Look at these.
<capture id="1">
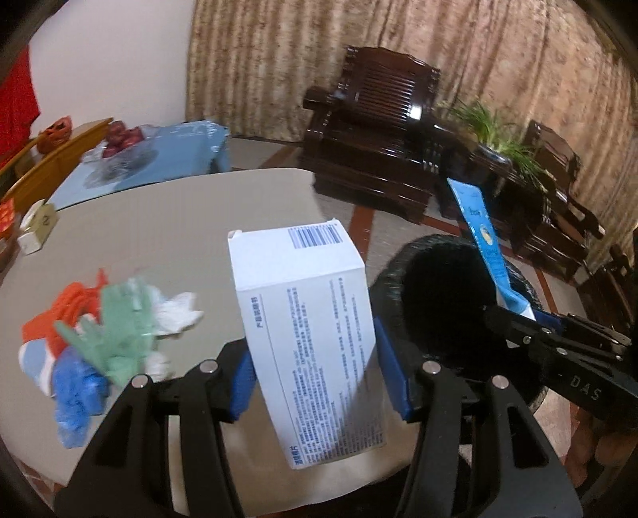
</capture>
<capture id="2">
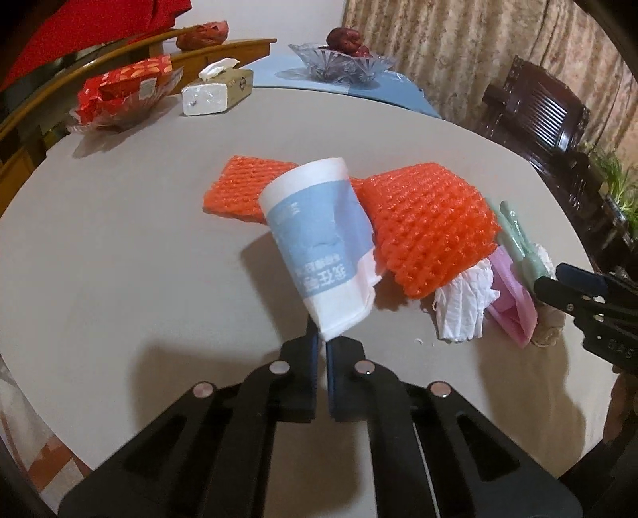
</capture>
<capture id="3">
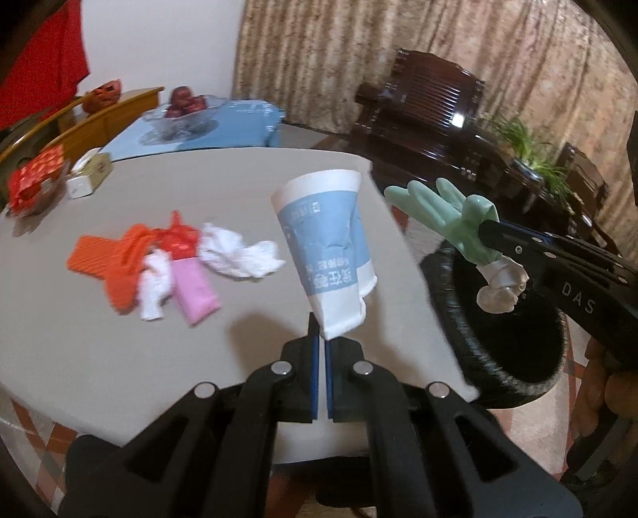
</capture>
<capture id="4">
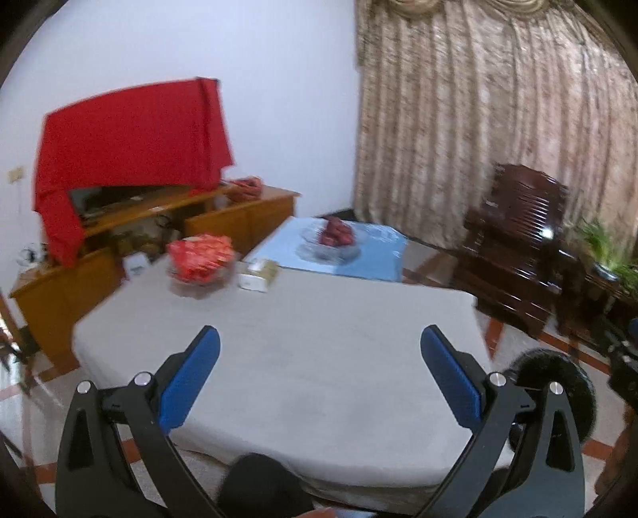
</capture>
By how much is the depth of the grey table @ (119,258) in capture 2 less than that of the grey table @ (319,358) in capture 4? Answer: 0.369 m
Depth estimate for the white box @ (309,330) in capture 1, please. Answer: about 0.093 m
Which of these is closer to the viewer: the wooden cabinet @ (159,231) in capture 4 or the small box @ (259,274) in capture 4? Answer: the small box
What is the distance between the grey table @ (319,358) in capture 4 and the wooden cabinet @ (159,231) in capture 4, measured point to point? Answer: about 1.466 m
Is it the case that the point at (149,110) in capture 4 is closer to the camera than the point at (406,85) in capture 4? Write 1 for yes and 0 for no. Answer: 1
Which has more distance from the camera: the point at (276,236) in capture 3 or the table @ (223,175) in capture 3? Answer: the table @ (223,175) in capture 3
